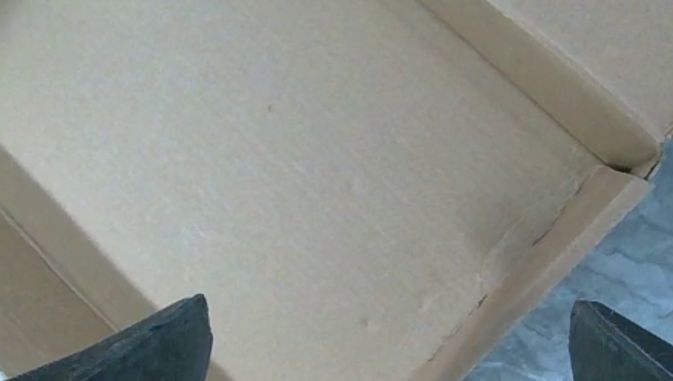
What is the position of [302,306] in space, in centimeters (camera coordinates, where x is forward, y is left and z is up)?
(25.7, 1.2, -4.5)

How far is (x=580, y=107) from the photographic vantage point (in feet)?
0.620

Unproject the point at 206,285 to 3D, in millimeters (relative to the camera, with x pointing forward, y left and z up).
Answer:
(269, 51, -38)

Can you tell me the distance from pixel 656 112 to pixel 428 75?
9.5 centimetres

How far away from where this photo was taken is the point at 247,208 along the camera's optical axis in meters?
0.263

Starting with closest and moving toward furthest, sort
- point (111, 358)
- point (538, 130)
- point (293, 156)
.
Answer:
point (111, 358)
point (538, 130)
point (293, 156)

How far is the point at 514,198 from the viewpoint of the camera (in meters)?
0.231

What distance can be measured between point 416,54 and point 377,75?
0.016 m

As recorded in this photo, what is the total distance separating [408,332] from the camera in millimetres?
244

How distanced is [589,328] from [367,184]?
131 millimetres

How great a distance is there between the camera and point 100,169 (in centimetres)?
28.3

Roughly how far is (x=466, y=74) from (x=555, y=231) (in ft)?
0.221

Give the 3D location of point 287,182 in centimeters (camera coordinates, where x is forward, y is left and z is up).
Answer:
(25.7, 1.8, 0.3)

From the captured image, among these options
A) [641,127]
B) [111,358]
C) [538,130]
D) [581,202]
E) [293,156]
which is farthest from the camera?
[293,156]

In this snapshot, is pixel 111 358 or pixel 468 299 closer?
pixel 111 358

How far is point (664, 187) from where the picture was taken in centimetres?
21.5

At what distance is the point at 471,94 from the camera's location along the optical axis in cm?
23.5

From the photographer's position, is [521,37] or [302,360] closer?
[521,37]

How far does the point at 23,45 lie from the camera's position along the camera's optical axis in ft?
0.961

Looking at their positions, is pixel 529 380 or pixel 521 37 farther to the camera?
pixel 529 380

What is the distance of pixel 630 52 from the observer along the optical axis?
16.4cm

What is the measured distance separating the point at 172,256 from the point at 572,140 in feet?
0.528

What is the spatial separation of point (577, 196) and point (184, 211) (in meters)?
0.151
